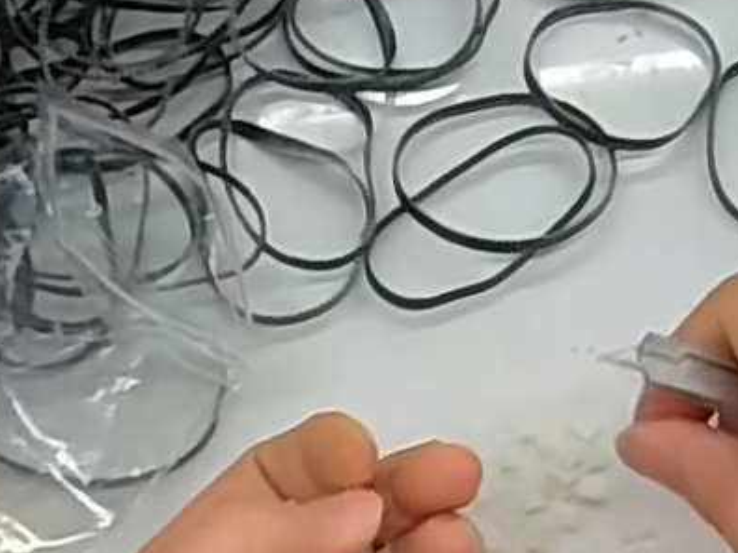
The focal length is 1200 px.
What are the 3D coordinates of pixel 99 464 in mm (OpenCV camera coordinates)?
(-64, 45, 299)

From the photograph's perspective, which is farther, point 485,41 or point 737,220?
point 485,41

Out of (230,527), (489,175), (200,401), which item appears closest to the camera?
(230,527)

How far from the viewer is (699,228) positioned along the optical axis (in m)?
0.331

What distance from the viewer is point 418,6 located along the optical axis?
14.90 inches

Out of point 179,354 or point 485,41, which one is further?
point 485,41

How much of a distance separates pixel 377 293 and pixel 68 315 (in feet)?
0.257

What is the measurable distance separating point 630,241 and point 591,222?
1.2 centimetres

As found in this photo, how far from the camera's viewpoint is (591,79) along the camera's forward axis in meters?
0.358

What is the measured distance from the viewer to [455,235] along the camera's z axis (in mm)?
329

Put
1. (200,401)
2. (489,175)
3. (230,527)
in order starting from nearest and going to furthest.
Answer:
(230,527), (200,401), (489,175)

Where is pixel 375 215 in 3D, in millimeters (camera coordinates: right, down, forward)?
(2, -17, 333)

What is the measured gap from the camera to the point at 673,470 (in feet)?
0.807

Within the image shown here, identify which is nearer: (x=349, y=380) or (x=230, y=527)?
(x=230, y=527)

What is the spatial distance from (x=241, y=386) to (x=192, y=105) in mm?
95

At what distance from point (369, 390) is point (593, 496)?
0.063 m

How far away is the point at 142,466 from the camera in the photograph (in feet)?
0.979

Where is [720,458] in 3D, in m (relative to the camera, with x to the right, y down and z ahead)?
(0.071, 0.037, 0.239)

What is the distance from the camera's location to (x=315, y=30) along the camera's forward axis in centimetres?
37.2

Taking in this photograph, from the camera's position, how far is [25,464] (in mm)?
300

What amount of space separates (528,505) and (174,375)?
0.309 feet

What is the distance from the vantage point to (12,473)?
299mm

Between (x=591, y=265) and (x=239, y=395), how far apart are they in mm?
101
